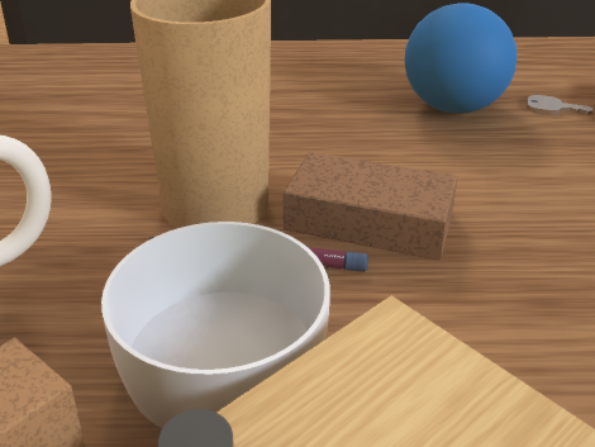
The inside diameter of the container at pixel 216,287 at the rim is 8 cm.
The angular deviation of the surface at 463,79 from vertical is 2°.
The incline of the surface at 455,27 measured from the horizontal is 36°.
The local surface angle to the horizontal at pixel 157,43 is 88°.
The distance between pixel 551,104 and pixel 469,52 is 8 cm.
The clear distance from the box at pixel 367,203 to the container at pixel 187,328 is 5 cm.
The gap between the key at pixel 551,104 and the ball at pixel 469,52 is 2 cm.
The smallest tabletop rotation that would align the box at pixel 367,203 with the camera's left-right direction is 18°.
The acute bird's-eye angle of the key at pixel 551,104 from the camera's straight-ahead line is 72°.
